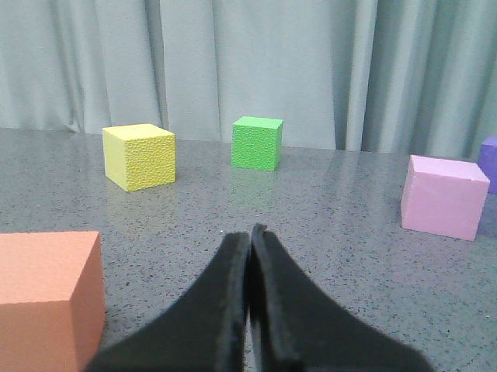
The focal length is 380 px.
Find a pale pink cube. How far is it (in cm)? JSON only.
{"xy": [446, 190], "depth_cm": 34.9}
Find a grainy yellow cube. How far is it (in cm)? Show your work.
Location: (138, 150)
Edge pixels: (105, 159), (174, 154)
Apparent size = √((174 - 105)² + (159 - 154)²) = 69 px
True size ≈ 8.2 cm
Distance = focal length × true size / apparent size = 380 × 8.2 / 69 = 45.2 cm
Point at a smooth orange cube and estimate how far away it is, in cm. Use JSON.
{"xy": [52, 304], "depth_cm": 15.6}
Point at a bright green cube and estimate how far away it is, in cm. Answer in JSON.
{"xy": [256, 147], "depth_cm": 50.8}
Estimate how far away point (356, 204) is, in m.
0.423
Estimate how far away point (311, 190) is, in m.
0.456
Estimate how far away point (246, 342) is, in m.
0.230
